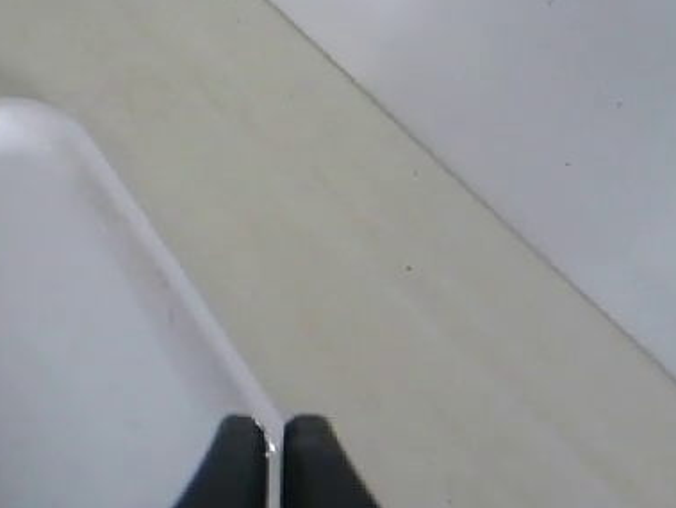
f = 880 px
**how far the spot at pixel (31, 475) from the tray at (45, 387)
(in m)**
Roughly 0.028 meters in a straight line.

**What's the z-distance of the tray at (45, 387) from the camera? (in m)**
0.278 meters or so.

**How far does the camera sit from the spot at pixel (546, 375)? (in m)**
0.336 meters from the camera.

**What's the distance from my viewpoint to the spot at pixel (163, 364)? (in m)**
Estimated at 0.294 meters.

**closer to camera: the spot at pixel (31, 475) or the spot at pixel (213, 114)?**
The spot at pixel (31, 475) is nearer.

